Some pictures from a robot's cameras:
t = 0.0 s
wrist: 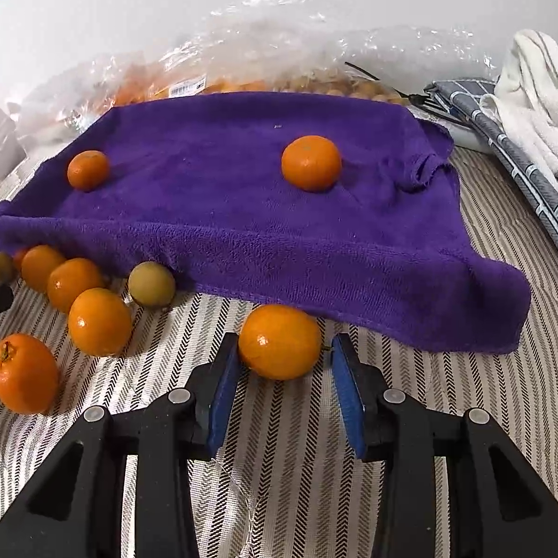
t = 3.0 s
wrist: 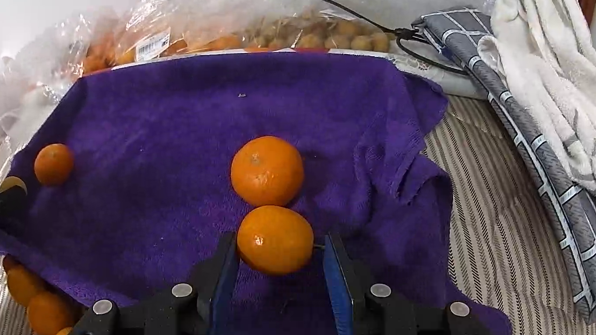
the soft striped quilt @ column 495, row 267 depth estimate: 115 millimetres
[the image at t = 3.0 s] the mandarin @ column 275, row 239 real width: 32 millimetres
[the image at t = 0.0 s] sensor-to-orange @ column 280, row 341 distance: 103 millimetres
